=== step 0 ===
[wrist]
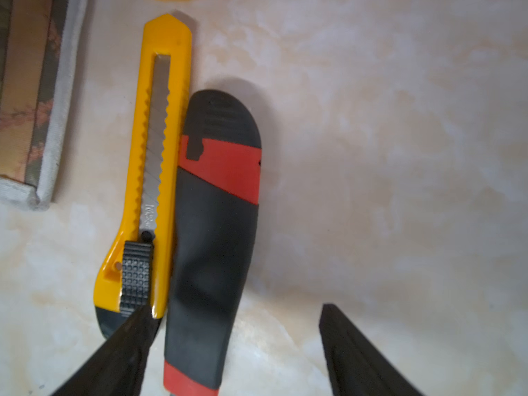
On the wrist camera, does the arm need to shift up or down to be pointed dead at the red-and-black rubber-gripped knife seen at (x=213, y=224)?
up

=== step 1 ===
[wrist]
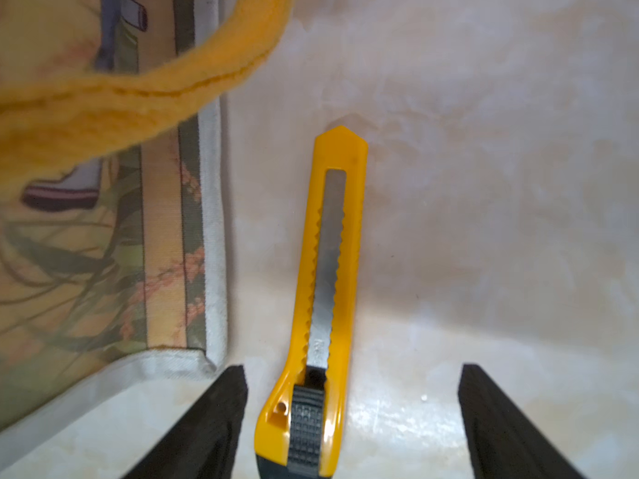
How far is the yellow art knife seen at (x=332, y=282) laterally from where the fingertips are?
left by 0.9 cm

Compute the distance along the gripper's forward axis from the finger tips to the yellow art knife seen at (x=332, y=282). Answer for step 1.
4.4 cm

